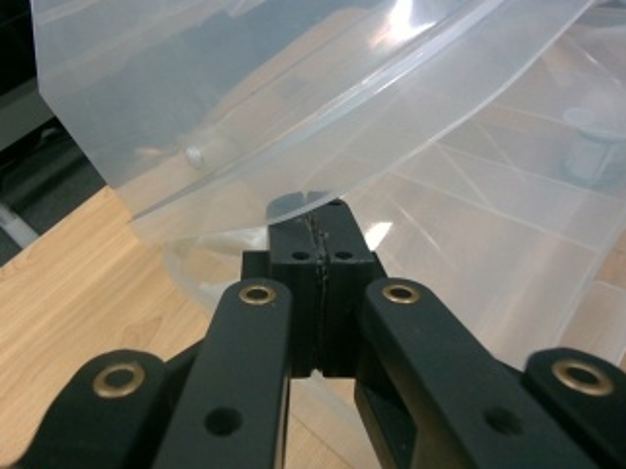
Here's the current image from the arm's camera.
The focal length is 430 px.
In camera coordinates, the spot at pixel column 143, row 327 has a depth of 30 cm.
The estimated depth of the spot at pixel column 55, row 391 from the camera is 27 cm.
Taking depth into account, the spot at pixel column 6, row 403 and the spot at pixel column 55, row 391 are 4 cm apart.
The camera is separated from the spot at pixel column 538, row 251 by 30 cm.
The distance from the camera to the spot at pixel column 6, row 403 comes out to 27 cm.
